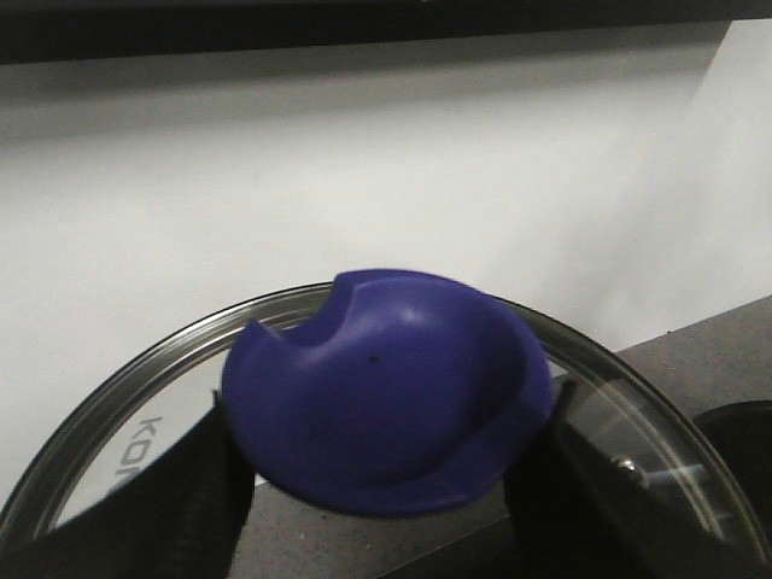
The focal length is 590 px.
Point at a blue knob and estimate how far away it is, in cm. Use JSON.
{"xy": [390, 407], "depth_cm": 10.9}
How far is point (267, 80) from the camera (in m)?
0.300
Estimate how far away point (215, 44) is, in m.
0.229
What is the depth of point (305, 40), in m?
0.246
